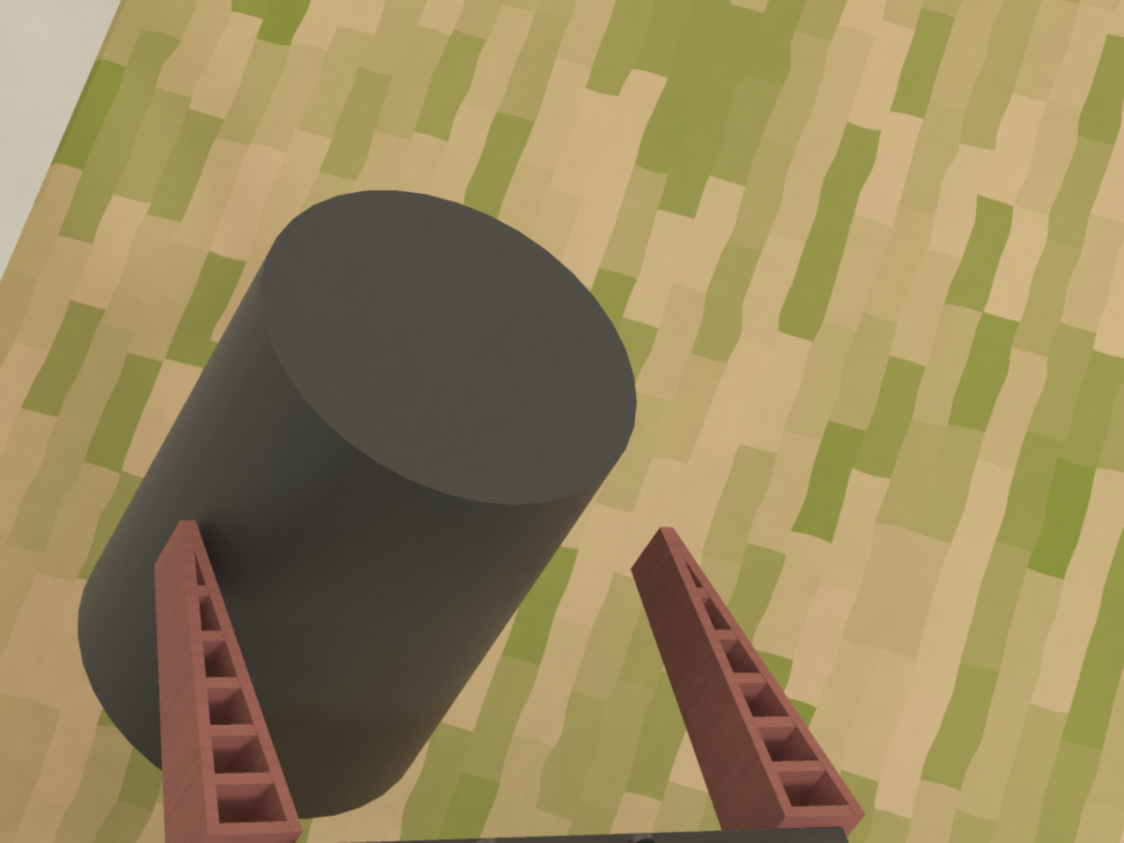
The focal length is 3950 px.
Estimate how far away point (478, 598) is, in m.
0.751
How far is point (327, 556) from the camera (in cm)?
73.8
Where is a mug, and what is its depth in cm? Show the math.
Location: (369, 480)
Opposite edges: (256, 695), (514, 229)
Apparent size = √((514 − 256)² + (695 − 229)²) = 533 px
True size ≈ 10.4 cm
Distance = focal length × true size ÷ apparent size = 3950 × 10.4 ÷ 533 = 77.1 cm
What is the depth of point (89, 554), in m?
0.902
